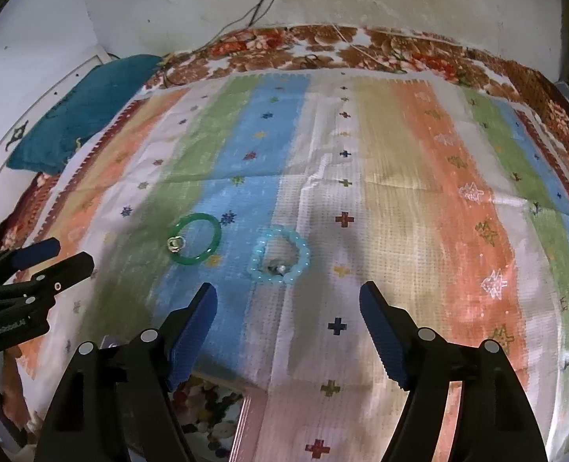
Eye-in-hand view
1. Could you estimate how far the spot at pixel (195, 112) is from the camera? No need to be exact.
About 46 cm.
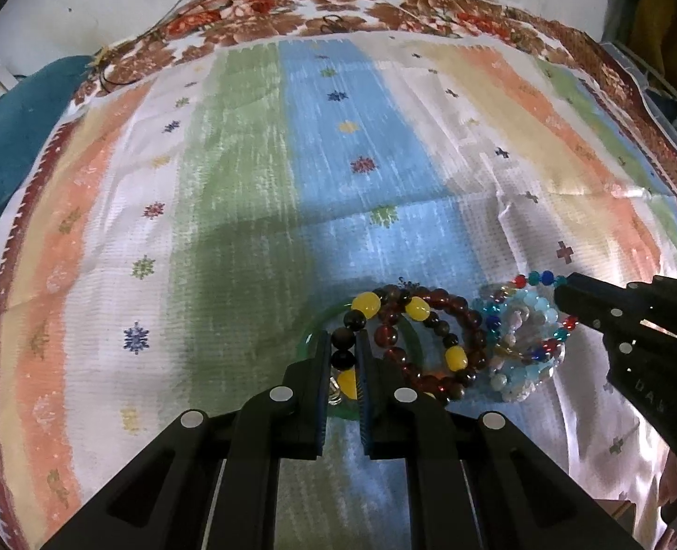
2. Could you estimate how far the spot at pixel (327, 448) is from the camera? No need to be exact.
About 14 cm.
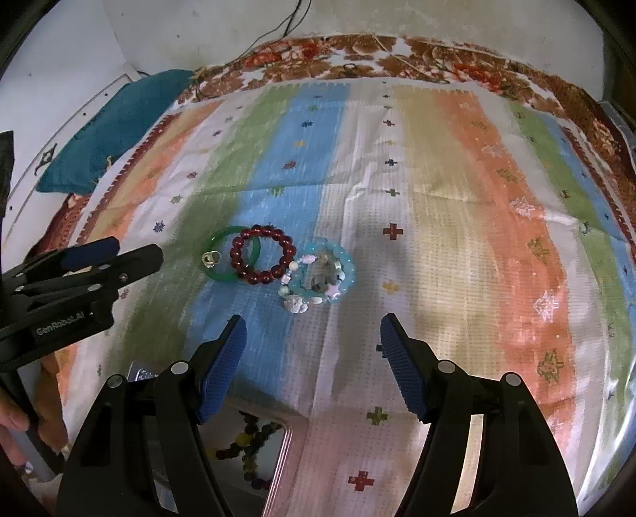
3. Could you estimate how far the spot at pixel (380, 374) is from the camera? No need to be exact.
About 17 cm.
